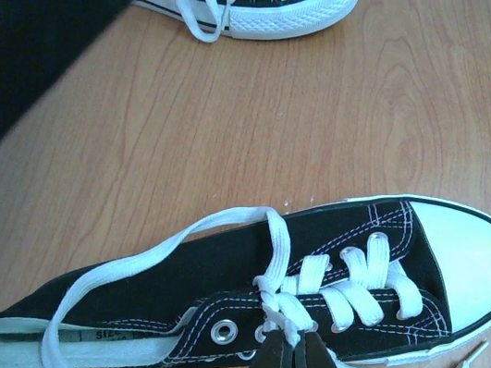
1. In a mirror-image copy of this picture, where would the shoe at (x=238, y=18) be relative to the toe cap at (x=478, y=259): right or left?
right
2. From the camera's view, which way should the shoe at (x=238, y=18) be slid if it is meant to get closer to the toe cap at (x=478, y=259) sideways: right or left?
right
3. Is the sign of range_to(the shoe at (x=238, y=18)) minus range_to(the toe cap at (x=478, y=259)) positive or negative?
positive
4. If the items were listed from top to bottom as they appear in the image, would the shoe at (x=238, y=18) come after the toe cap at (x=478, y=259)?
no
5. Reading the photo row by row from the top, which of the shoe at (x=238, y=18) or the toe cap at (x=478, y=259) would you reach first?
the shoe
